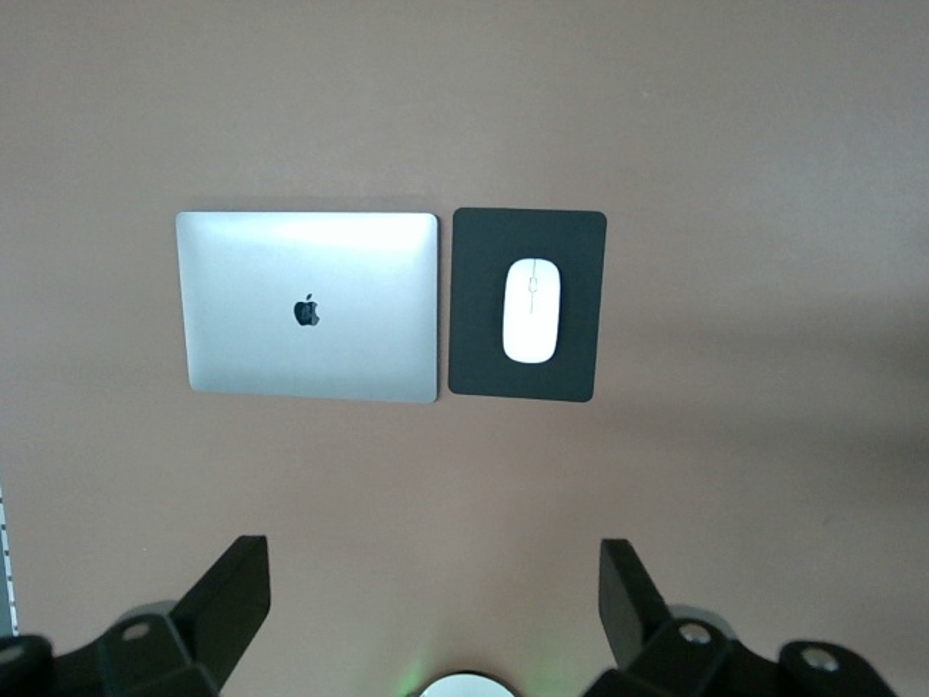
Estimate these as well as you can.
* **true width of the mouse:** 5.9 cm.
* **the silver laptop width, estimated:** 21.0 cm.
* **viewer distance to the mouse:** 59.9 cm.
* **dist the mouse at [533, 279] to the silver laptop at [308, 304]:** 25.5 cm.
* **approx. length of the mouse:** 11.3 cm.
* **range to the silver laptop:** 64.0 cm.
